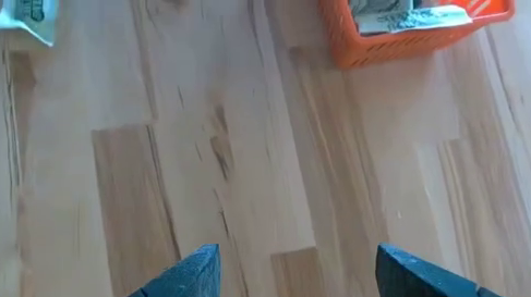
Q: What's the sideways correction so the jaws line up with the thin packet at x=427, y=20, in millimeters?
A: Right 84 millimeters.
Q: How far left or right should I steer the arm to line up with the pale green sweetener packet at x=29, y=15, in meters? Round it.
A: Left 0.17 meters.
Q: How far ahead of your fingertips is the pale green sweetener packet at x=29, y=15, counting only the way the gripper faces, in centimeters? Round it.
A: 16 centimeters.
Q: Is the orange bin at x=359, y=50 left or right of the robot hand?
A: Right.
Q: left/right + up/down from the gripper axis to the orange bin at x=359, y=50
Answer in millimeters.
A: Right 44 millimeters, up 64 millimeters.
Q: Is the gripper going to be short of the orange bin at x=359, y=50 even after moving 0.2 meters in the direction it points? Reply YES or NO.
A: NO.
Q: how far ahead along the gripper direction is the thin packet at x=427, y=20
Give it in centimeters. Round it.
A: 14 centimeters.
